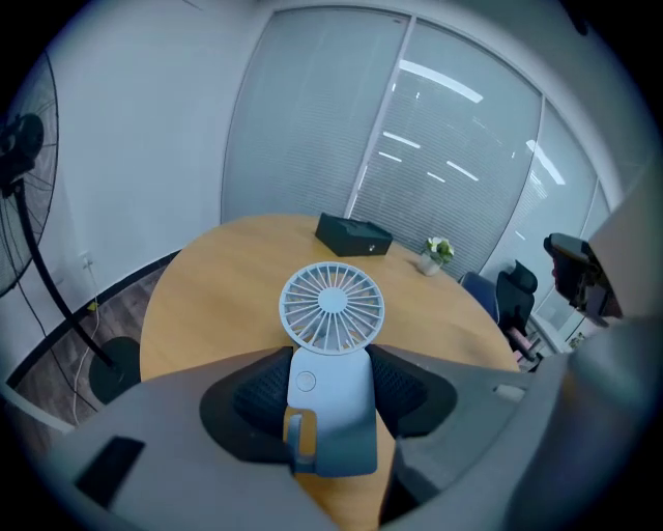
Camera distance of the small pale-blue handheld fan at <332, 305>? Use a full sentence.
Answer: The small pale-blue handheld fan at <332, 305> appears at a camera distance of 10.2 centimeters.
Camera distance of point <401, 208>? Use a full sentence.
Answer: Point <401, 208> appears at a camera distance of 92.4 centimeters.
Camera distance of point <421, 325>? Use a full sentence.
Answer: Point <421, 325> appears at a camera distance of 28.6 centimeters.
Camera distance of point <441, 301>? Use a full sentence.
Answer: Point <441, 301> appears at a camera distance of 40.7 centimeters.
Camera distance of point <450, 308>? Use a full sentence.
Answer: Point <450, 308> appears at a camera distance of 38.5 centimeters.
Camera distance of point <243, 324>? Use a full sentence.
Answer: Point <243, 324> appears at a camera distance of 18.7 centimeters.
